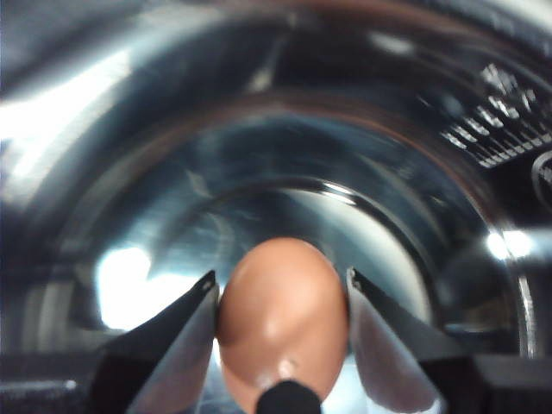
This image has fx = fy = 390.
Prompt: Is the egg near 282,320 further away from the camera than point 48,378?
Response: yep

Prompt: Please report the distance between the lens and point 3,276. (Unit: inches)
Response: About 6 inches from the camera.

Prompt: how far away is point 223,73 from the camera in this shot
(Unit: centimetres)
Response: Somewhere near 14 centimetres.

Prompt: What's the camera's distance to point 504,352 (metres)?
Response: Its depth is about 0.15 metres.

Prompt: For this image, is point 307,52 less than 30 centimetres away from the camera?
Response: yep

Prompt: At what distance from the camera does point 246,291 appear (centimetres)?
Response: Depth: 11 centimetres.

